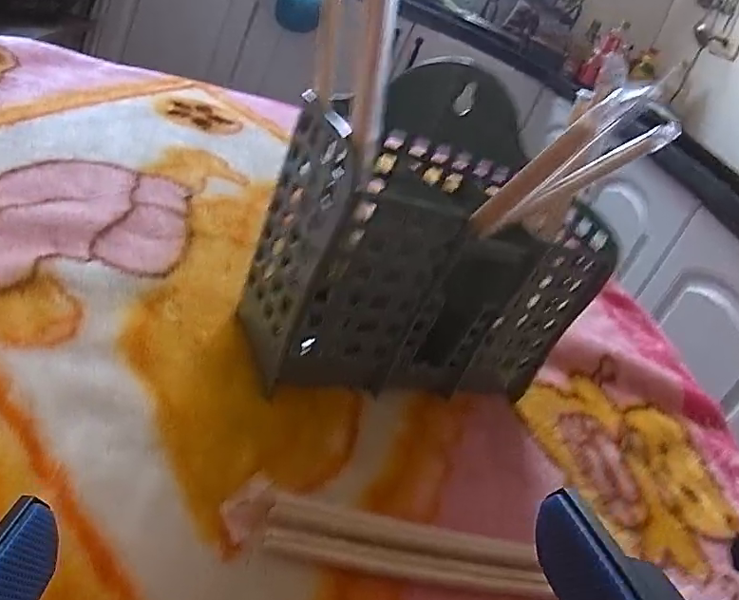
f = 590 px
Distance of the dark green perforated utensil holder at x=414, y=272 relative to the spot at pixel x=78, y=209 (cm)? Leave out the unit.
20.7

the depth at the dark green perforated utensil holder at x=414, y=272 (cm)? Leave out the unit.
25.8

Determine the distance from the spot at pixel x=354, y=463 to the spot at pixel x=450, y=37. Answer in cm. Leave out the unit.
148.2

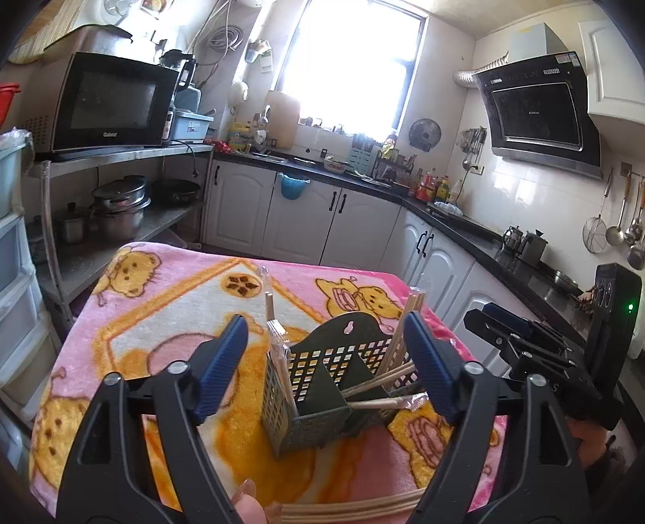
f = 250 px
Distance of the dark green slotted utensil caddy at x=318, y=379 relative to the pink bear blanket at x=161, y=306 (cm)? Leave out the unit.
31.2

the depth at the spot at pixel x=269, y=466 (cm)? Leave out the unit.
19.9

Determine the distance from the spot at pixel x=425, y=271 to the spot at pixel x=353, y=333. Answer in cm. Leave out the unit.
100.1

